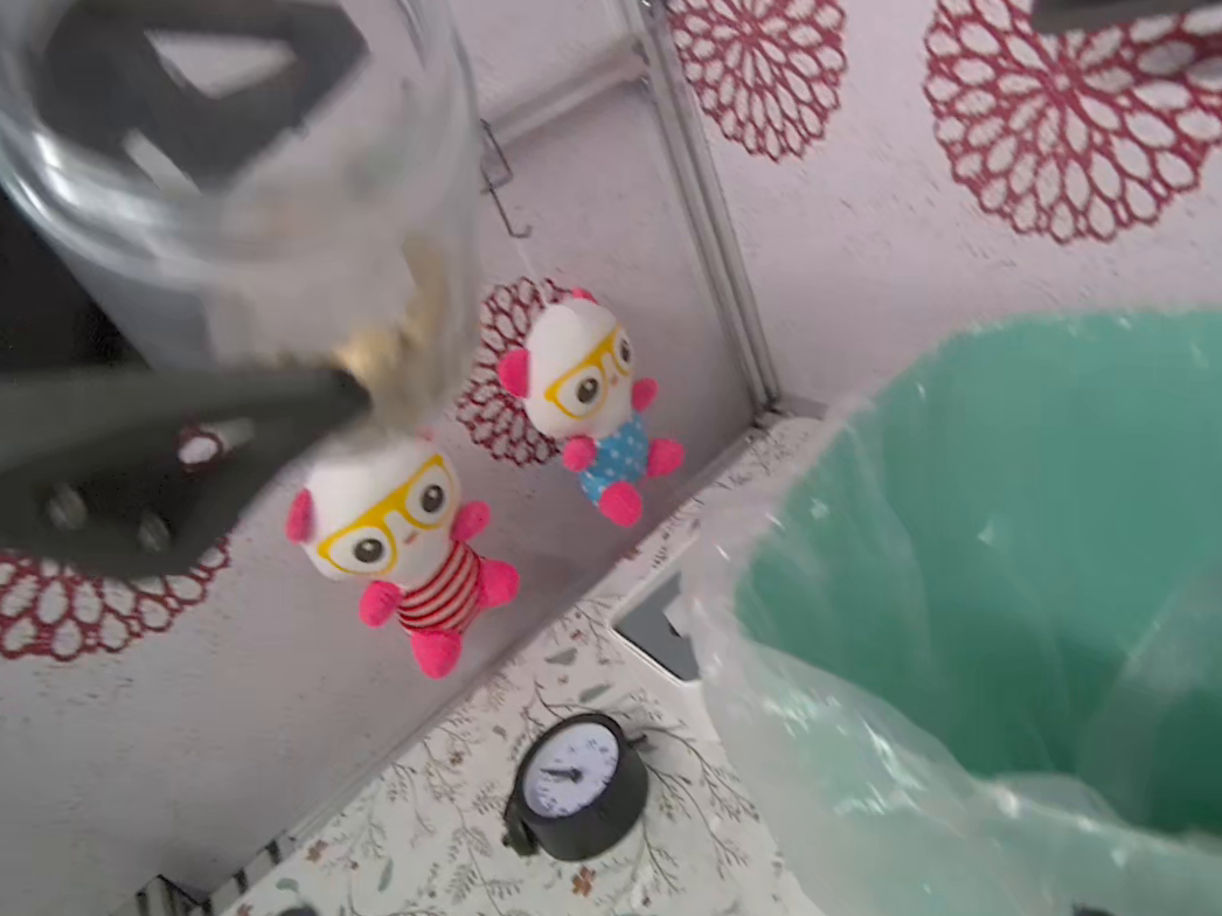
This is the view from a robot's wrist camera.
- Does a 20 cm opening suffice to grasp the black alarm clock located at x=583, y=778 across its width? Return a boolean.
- True
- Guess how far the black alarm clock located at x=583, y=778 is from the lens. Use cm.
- 53.4 cm.
